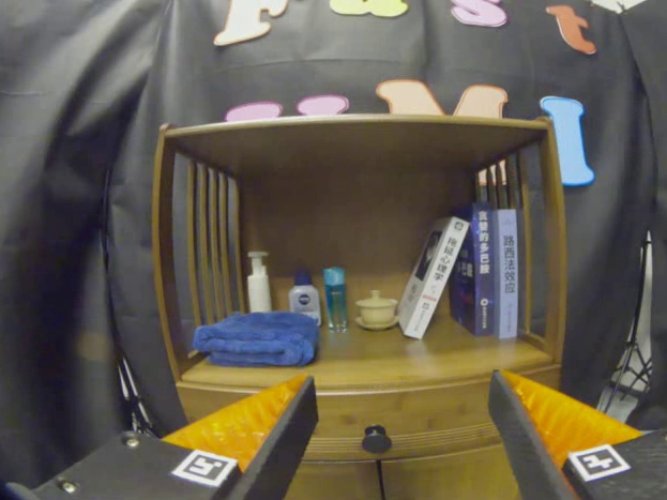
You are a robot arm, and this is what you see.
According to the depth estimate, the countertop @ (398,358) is 51.4cm from the camera.
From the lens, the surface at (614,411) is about 91.0cm away.
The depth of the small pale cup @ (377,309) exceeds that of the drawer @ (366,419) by 24.3cm.
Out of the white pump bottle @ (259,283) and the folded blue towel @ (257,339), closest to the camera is the folded blue towel.
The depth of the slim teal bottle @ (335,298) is 68.9cm.
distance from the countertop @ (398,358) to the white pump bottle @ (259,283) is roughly 33.6cm
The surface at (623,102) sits 74.8cm from the camera.
